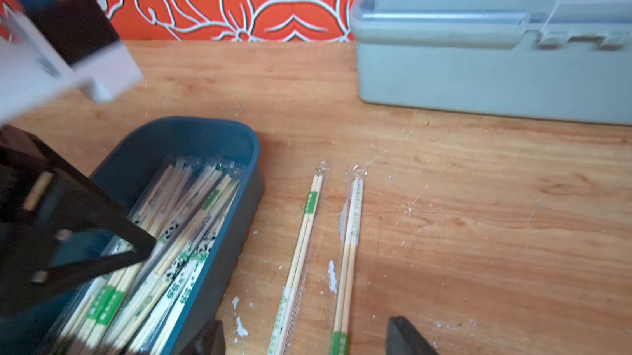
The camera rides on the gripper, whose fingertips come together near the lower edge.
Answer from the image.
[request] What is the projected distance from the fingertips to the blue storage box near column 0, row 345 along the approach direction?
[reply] 2.5 inches
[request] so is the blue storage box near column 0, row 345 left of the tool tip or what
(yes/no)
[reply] yes
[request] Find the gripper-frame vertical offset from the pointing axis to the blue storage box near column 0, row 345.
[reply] down by 4.2 inches
